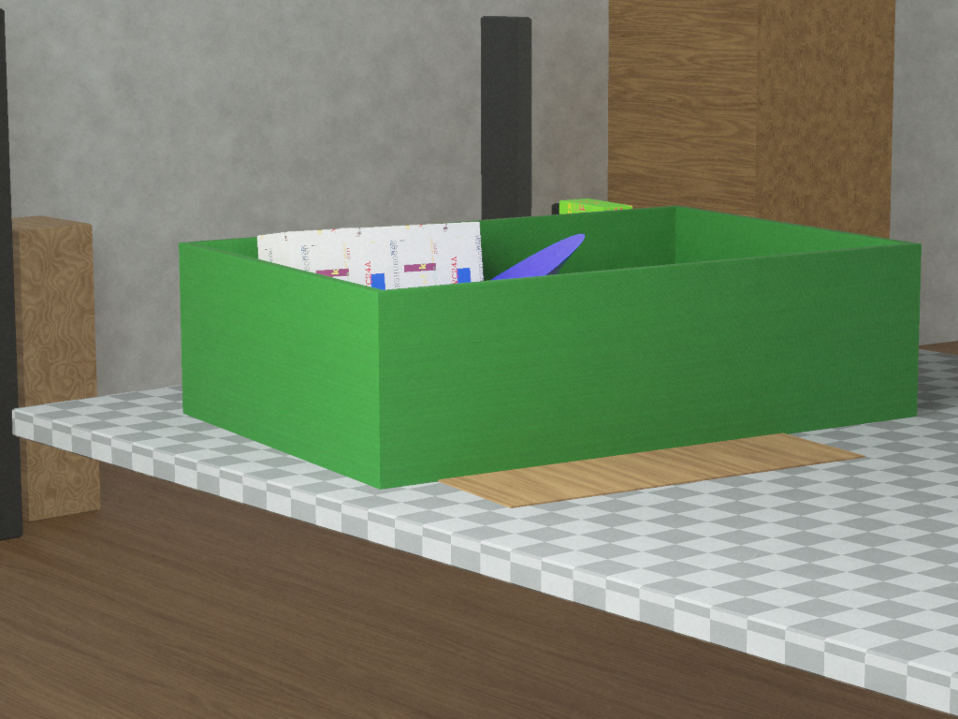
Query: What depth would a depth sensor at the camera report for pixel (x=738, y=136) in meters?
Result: Around 5.3 m
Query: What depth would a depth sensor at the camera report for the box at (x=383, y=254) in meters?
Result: Around 2.4 m
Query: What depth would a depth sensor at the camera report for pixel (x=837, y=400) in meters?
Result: Around 2.4 m
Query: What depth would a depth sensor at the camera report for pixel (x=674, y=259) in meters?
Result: Around 2.7 m
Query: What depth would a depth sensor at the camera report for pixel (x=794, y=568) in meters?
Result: Around 1.9 m
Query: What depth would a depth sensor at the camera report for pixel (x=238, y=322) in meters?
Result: Around 2.3 m
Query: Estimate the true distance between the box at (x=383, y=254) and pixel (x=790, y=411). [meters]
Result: Around 0.4 m
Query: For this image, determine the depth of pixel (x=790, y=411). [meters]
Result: Around 2.4 m
